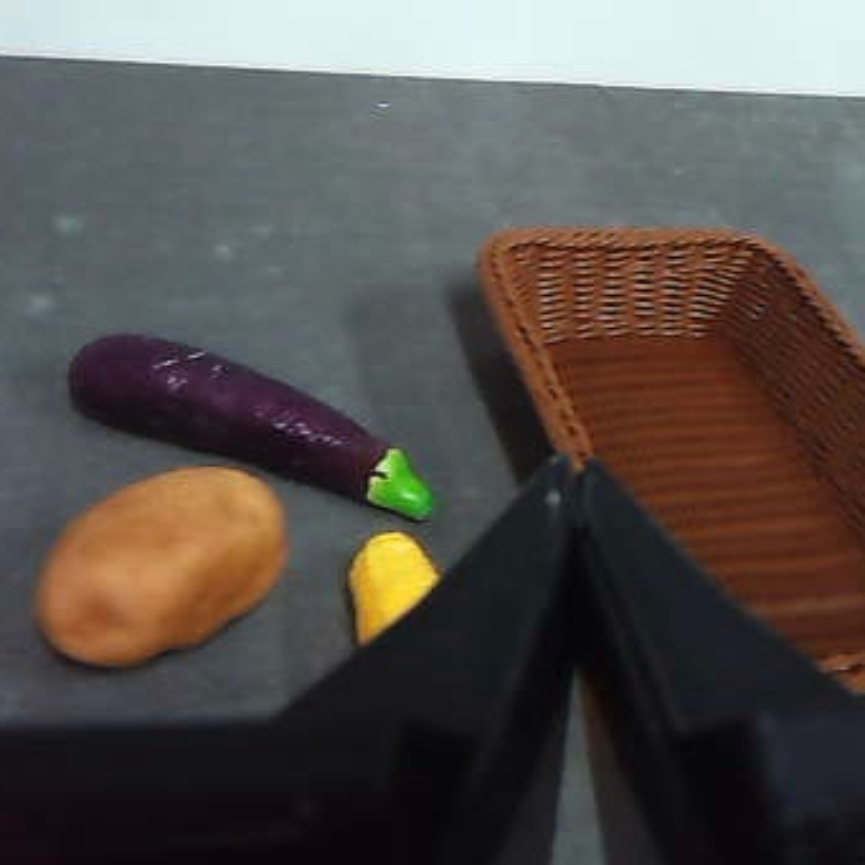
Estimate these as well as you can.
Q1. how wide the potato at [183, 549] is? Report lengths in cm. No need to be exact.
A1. About 6cm.

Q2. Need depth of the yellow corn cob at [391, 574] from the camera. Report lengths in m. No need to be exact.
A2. About 0.45m.

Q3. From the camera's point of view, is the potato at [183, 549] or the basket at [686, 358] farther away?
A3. The basket.

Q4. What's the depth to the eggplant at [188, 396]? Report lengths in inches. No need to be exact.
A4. About 20in.

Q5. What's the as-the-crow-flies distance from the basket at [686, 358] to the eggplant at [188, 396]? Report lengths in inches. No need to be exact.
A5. About 11in.

